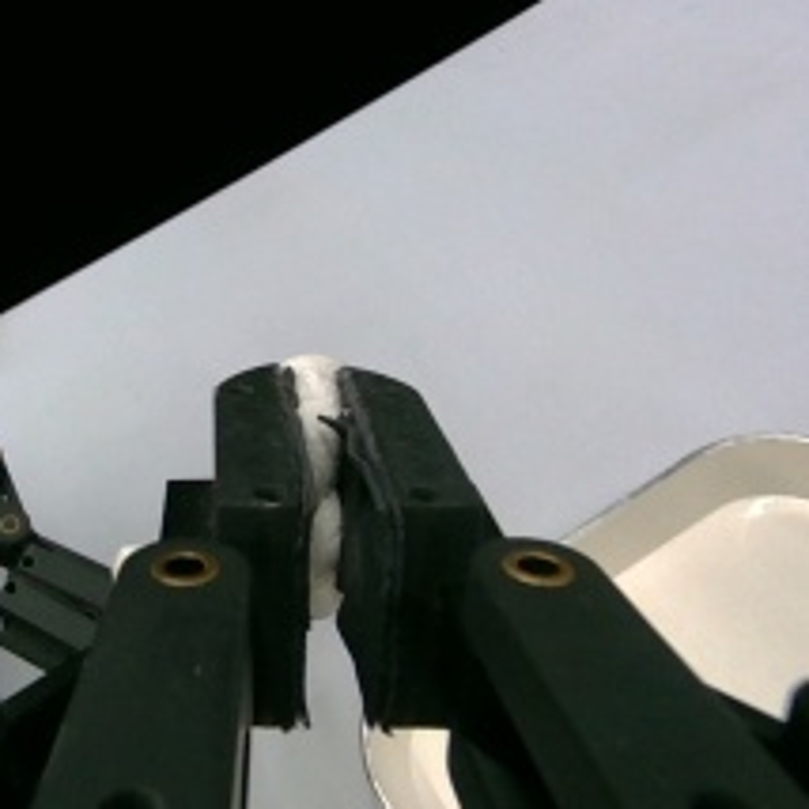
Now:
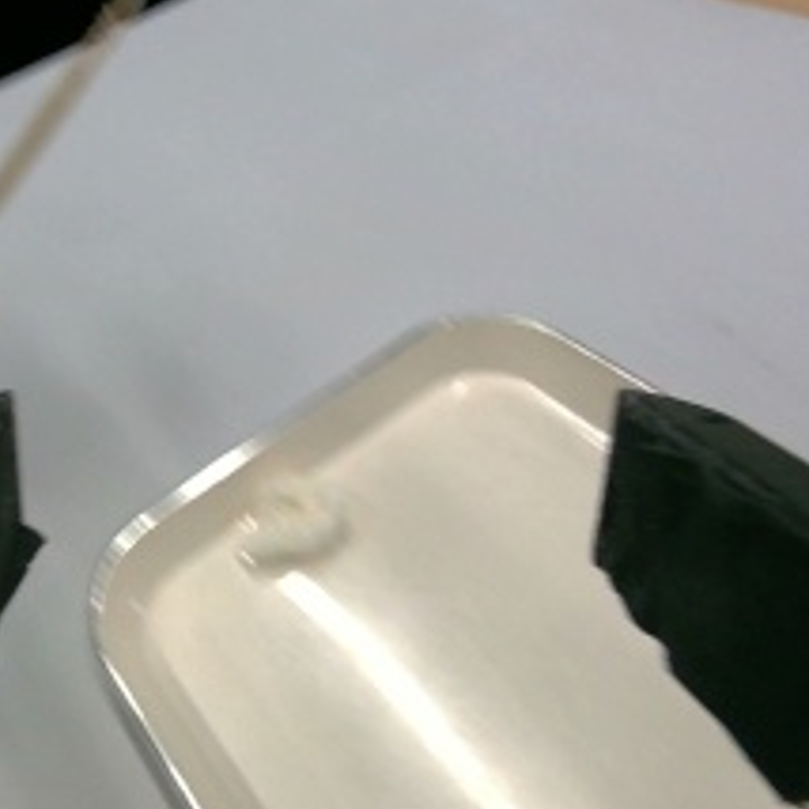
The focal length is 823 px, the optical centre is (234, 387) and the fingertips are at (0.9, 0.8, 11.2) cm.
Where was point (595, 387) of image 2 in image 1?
out of view
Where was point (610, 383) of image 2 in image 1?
out of view
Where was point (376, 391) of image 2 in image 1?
[654, 510]
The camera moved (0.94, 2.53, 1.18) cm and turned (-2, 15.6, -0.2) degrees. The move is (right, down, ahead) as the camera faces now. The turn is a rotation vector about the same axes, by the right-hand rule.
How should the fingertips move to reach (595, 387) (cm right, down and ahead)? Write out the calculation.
Match in image 1: out of view, so can't triangulate
Depth by eye ≈ 21.9 cm
Right of the camera = (x - centre x) * depth / focal length = (595 - 234) * 21.9 / 823 = 9.6 cm
Down from the camera = (y - centre y) * depth / focal length = (387 - 387) * 21.9 / 823 = 0.0 cm
From the fingertips = (right, down, depth) - fingertips = (9.6, 0.0, 21.9) - (0.9, 0.8, 11.2) = (8.7, -0.8, 10.7) cm
Is that point where the fingertips would close? no
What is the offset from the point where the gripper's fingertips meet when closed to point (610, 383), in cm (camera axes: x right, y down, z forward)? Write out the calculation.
Match in image 1: out of view, so can't triangulate
Depth by eye ≈ 21.5 cm
Right of the camera = (x - centre x) * depth / focal length = (610 - 234) * 21.5 / 823 = 9.8 cm
Down from the camera = (y - centre y) * depth / focal length = (383 - 387) * 21.5 / 823 = -0.1 cm
From the fingertips = (right, down, depth) - fingertips = (9.8, -0.1, 21.5) - (0.9, 0.8, 11.2) = (8.9, -0.9, 10.3) cm
Is that point where the fingertips would close? no
